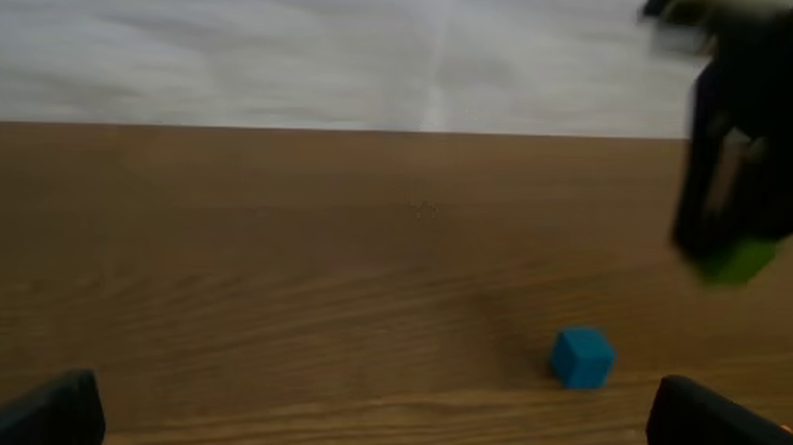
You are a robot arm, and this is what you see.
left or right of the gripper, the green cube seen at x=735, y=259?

right

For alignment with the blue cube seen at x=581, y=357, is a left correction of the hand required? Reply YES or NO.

NO

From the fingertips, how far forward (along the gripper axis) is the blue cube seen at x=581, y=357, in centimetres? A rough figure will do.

20 cm

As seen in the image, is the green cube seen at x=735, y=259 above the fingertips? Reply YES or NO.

YES

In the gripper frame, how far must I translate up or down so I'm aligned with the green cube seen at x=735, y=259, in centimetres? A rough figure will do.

6 cm down

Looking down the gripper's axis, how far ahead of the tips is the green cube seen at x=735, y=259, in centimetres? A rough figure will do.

15 cm

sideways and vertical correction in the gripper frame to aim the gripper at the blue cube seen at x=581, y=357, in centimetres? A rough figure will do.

12 cm right, then 16 cm down

